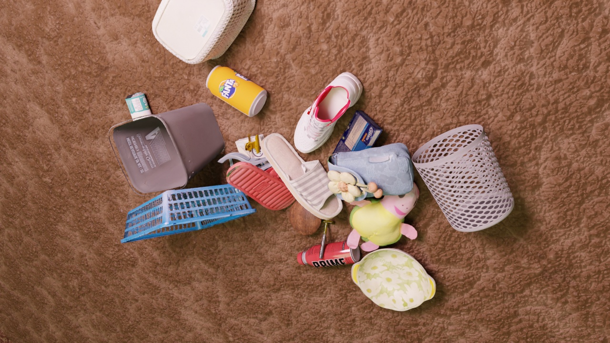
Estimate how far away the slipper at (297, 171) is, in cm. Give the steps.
Edges: (273, 133), (334, 217)
Actual size across the view ≈ 26.5 cm
Size in the image = √((334 - 273)² + (217 - 133)²) = 104 px
Focal length ≈ 440 px
Depth = focal length × actual size / size in the image = 440 × 26.5 / 104 = 112.1 cm
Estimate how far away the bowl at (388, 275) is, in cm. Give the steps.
Edges: (369, 252), (416, 307)
Actual size across the view ≈ 19.0 cm
Size in the image = √((416 - 369)² + (307 - 252)²) = 72 px
Depth = focal length × actual size / size in the image = 440 × 19.0 / 72 = 116.1 cm
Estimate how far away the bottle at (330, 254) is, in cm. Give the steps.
Edges: (297, 258), (360, 251)
Actual size across the view ≈ 17.7 cm
Size in the image = √((360 - 297)² + (258 - 251)²) = 63 px
Depth = focal length × actual size / size in the image = 440 × 17.7 / 63 = 123.6 cm
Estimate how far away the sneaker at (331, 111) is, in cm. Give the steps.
Edges: (354, 75), (297, 149)
Actual size across the view ≈ 22.2 cm
Size in the image = √((354 - 297)² + (149 - 75)²) = 93 px
Depth = focal length × actual size / size in the image = 440 × 22.2 / 93 = 105.0 cm
